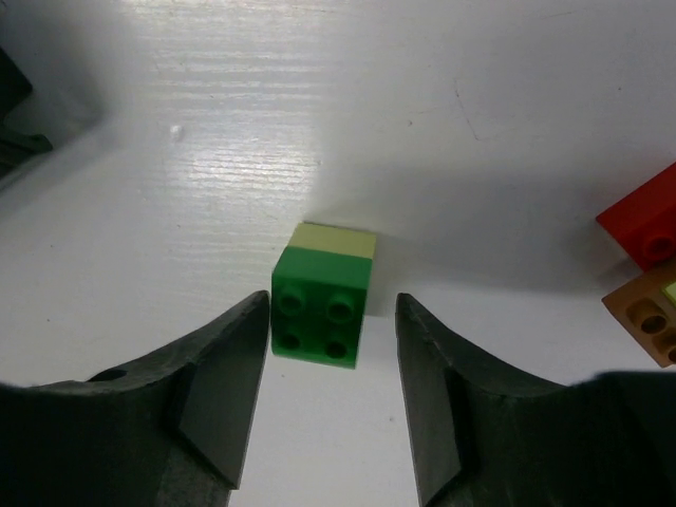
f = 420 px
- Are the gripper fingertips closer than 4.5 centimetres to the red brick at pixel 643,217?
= Nope
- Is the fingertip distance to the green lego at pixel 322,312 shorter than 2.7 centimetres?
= Yep
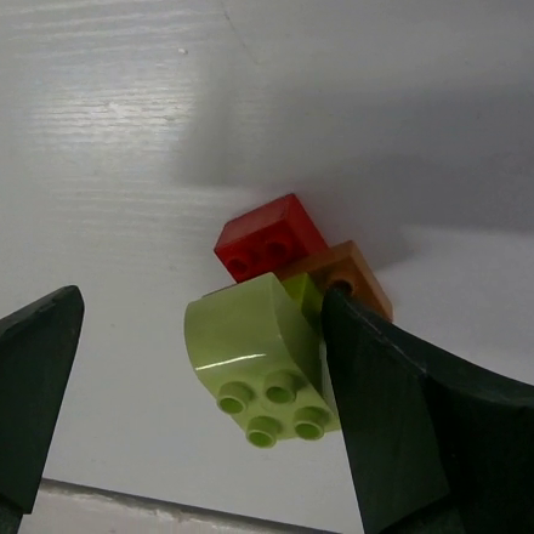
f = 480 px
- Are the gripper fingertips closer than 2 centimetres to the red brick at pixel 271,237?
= Nope
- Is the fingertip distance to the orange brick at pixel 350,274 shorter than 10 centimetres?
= Yep
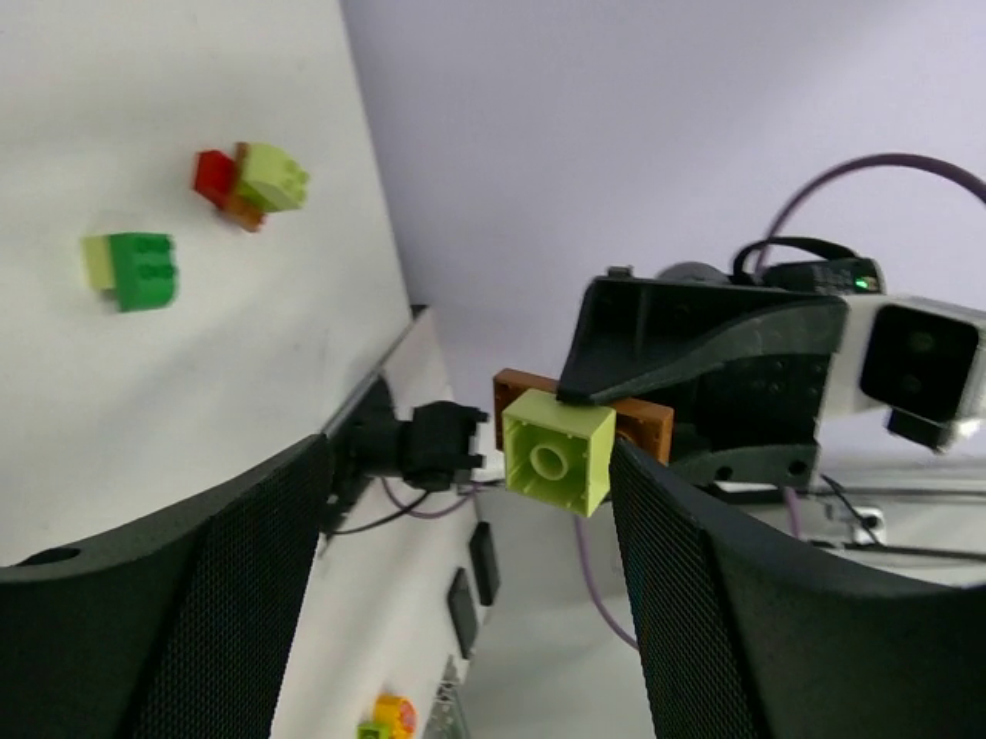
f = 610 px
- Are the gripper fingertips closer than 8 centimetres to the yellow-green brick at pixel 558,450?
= Yep
